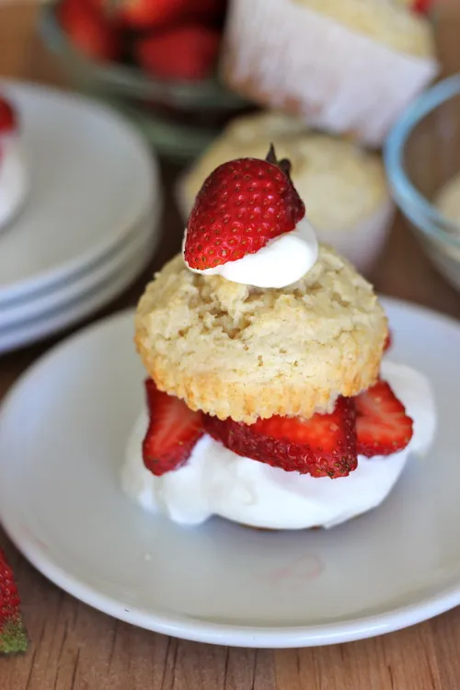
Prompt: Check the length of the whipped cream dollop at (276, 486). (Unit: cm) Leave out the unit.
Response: 8.3

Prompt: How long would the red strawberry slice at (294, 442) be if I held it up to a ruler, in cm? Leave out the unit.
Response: 4.0

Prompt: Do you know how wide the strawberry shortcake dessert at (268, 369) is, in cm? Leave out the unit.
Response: 7.3

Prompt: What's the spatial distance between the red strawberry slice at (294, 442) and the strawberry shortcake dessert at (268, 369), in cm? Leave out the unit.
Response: 2.3

